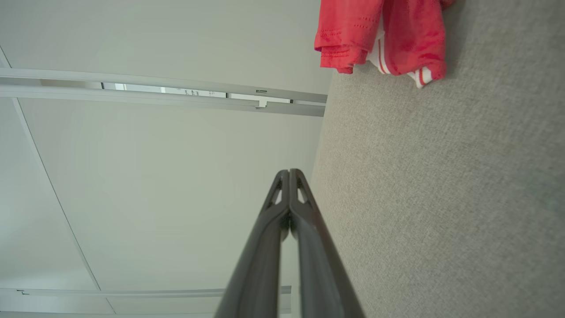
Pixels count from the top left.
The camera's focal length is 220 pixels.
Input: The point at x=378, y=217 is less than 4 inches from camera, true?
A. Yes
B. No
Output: B
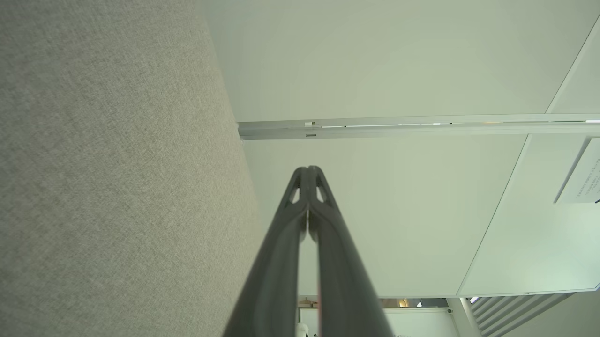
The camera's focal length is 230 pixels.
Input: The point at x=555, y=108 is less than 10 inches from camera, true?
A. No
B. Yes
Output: A
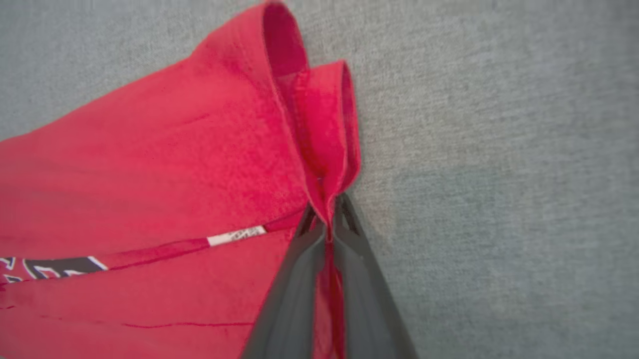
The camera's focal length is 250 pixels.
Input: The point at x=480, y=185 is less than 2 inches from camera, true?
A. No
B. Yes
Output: A
